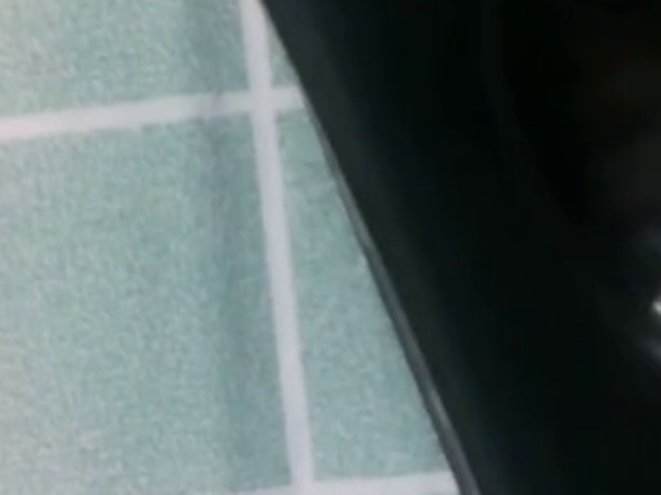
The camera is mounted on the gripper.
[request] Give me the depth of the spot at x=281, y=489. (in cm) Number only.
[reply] 15.7
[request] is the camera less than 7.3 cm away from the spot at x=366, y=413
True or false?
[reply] false
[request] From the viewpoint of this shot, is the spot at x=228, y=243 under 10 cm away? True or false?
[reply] false
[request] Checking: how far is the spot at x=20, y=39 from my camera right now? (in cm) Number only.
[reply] 15.8
